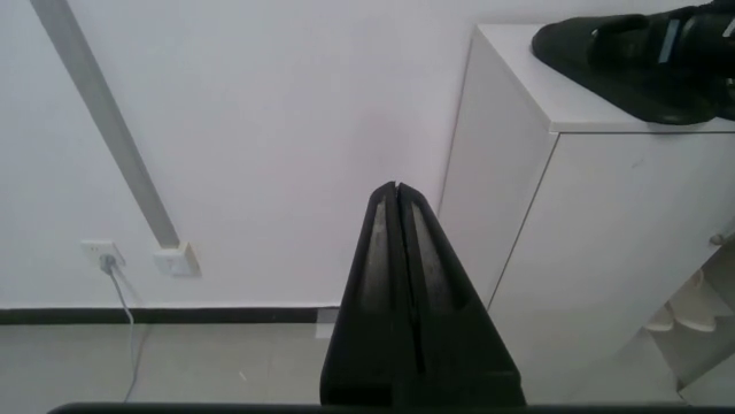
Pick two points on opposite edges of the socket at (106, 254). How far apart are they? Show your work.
True span ≈ 7.5 cm
Edges: (85, 254), (120, 254)
Apparent span = 120 - 85 = 35 px
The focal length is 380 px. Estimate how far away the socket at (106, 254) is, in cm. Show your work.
Distance from the camera = focal length * true span / apparent span = 380 * 7.5 / 35 = 81.4 cm
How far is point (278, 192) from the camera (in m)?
0.722
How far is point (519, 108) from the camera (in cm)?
37.9
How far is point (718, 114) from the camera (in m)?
0.314
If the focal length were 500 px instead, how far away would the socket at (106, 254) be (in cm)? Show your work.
Distance from the camera = focal length * true span / apparent span = 500 * 7.5 / 35 = 107.1 cm
